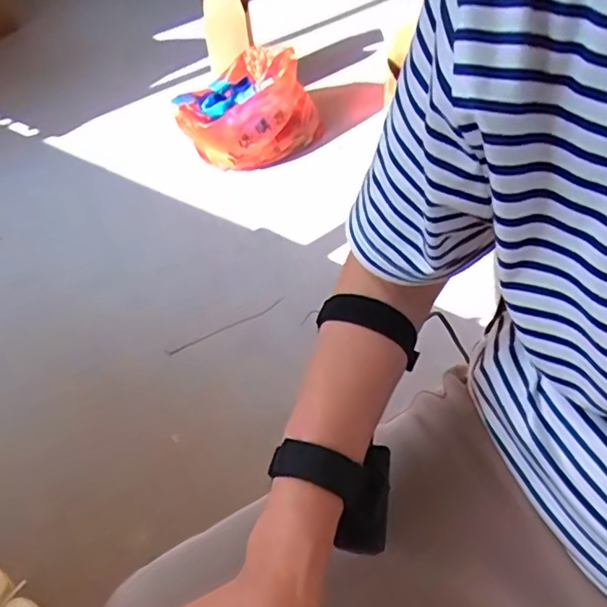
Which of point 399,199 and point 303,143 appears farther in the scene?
point 303,143

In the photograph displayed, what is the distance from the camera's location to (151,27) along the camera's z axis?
2124 mm

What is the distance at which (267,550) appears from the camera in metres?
0.320

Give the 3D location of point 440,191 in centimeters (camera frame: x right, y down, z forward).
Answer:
(6.5, -5.3, 26.5)

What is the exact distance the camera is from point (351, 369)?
371 mm

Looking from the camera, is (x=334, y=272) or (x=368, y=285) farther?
(x=334, y=272)

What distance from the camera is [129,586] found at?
43.6cm

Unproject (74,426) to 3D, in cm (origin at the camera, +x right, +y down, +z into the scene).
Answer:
(-50.1, 26.9, 121.8)

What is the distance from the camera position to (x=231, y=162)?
1555 millimetres

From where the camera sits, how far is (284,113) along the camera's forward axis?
61.12 inches

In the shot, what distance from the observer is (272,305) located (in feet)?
4.244

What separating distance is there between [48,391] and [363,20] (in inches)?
66.16

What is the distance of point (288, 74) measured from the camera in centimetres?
154.5

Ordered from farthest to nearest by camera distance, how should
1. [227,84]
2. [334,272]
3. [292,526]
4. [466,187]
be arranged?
[227,84]
[334,272]
[292,526]
[466,187]

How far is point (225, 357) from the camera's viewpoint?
1.262 metres

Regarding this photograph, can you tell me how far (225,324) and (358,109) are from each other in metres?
0.935

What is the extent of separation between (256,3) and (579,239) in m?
1.707

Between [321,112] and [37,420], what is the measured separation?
3.718 feet

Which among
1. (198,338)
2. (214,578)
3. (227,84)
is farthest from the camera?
(227,84)

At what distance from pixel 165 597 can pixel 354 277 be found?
29.3cm

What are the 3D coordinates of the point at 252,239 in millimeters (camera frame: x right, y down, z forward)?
(-118, -149, 1297)

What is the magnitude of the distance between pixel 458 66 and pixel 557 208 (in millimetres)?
77
